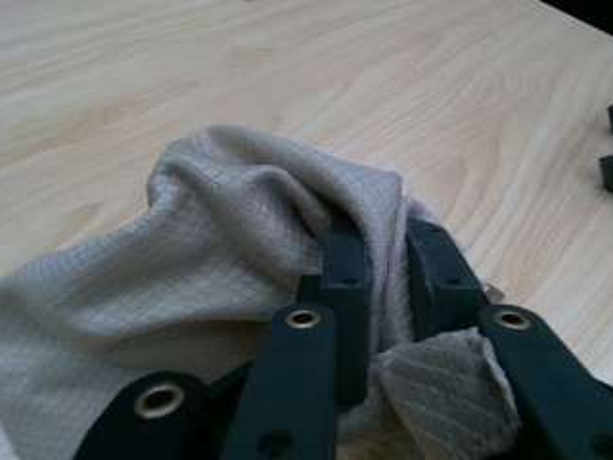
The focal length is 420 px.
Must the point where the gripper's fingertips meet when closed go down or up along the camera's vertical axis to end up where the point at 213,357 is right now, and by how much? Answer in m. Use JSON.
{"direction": "down", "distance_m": 0.034}

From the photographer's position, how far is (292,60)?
0.306m

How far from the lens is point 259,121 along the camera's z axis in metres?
0.261

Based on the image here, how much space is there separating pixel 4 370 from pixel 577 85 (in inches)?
15.57

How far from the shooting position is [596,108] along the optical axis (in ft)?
0.993

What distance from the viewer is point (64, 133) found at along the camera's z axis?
9.56 inches

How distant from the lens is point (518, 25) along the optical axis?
37.3cm

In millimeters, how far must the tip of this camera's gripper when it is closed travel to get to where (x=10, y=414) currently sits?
106

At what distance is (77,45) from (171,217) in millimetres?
250

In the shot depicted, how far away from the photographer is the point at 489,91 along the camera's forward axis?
0.304m

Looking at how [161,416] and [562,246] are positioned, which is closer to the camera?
[161,416]

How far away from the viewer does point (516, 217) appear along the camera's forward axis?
228 millimetres

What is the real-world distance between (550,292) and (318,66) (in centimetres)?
21.6

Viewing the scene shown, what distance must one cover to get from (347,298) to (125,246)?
0.064 metres

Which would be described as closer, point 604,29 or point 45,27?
point 45,27

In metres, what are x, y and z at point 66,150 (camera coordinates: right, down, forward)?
(-0.129, -0.043, 0.235)

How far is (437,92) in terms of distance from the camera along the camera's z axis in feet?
0.971

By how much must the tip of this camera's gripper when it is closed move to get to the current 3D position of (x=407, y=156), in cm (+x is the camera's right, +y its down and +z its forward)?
(4.3, -5.3, 14.0)

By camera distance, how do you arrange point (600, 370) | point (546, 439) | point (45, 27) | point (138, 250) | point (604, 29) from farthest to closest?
point (604, 29) → point (45, 27) → point (600, 370) → point (138, 250) → point (546, 439)

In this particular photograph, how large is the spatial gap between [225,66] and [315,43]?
0.075 m

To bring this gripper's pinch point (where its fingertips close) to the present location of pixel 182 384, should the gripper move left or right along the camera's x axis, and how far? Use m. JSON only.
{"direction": "left", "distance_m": 0.038}

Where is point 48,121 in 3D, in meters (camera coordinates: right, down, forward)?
(-0.145, -0.061, 0.247)

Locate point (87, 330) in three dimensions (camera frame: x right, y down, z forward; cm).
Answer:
(-5.6, 2.6, 11.2)

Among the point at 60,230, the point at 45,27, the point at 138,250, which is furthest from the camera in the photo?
the point at 45,27

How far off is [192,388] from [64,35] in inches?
12.65

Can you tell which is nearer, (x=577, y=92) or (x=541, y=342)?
(x=541, y=342)

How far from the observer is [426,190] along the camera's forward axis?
9.29 inches
